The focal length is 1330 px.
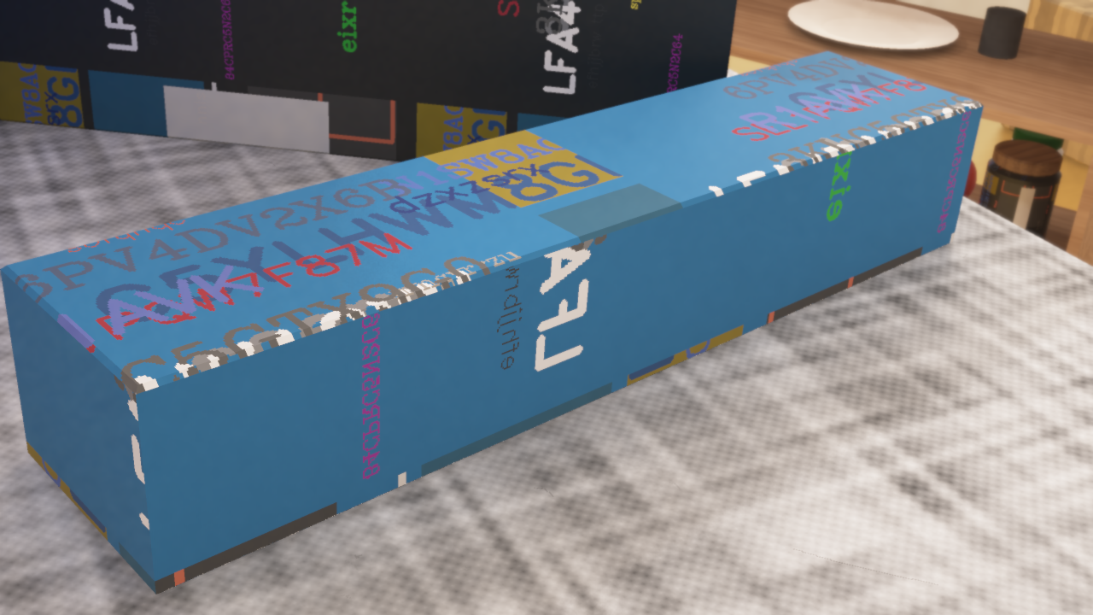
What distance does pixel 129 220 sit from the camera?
30.4 cm

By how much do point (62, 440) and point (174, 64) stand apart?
157 mm

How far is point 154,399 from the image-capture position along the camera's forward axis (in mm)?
180

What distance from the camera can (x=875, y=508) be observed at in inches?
8.83

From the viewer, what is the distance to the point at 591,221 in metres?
0.23

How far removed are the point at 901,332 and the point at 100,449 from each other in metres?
0.16

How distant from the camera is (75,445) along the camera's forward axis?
0.20 meters

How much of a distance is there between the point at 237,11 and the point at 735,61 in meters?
2.47

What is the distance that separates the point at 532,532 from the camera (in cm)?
21.3

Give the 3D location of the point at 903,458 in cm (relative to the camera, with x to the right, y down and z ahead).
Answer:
(6.4, 2.7, 23.8)

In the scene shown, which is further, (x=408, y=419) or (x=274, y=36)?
(x=274, y=36)

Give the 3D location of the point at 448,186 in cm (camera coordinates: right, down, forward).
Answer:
(-1.8, -2.2, 24.2)

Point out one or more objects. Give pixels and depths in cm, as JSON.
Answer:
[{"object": "box", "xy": [458, 298], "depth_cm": 21.2}]

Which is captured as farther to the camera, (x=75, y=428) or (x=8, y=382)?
(x=8, y=382)

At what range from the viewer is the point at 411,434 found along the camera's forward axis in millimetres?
217

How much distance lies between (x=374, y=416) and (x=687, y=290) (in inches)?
2.86

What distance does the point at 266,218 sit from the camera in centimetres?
22.6

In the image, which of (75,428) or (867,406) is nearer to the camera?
(75,428)
